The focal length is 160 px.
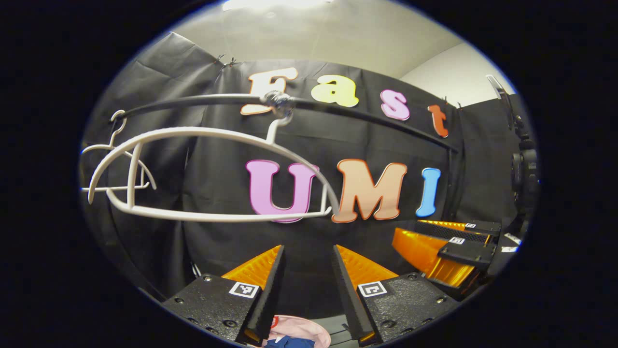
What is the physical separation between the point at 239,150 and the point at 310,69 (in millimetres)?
561

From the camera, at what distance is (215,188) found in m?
0.585

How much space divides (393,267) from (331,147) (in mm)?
728

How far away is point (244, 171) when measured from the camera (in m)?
0.593

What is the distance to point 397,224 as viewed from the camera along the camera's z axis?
1.936ft

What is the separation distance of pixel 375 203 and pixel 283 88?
27.55 inches

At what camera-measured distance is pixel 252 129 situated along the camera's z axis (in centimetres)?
57.8

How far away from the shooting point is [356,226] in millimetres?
632

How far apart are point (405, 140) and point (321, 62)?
0.619 metres

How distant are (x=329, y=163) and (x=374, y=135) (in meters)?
0.278

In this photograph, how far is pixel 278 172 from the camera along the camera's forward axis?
59.9cm

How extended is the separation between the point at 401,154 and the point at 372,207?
0.308 metres

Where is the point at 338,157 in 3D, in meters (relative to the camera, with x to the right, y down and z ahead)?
(0.128, -0.084, 0.631)

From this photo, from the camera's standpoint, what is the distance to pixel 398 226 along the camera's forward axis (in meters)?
0.587

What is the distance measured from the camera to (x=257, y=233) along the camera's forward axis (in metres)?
0.576

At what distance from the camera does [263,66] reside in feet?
1.928

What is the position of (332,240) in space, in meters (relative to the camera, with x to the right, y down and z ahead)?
(0.110, 0.335, 0.635)

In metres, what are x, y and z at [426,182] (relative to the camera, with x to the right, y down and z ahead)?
(0.541, 0.038, 0.553)
